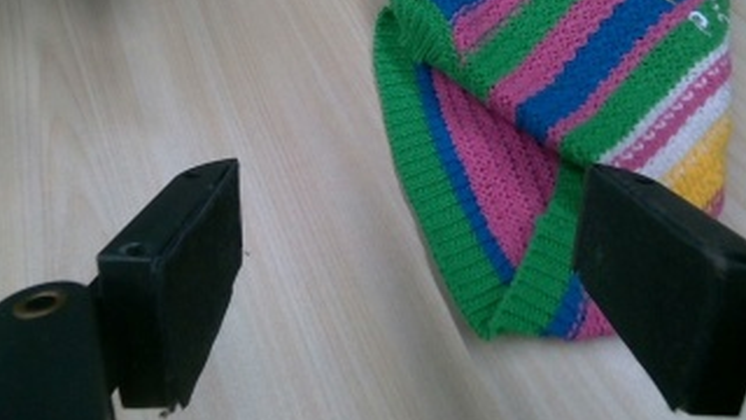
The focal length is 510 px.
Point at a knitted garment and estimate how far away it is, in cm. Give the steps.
Location: (553, 61)
Endpoints: (383, 106), (726, 106)
Size in pixels = 726 - 383 = 343 px
Real size: about 12.0 cm
Distance = focal length * real size / size in pixels = 510 * 12.0 / 343 = 17.8 cm
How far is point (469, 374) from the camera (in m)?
0.167
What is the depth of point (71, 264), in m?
0.202
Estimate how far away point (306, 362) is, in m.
0.175
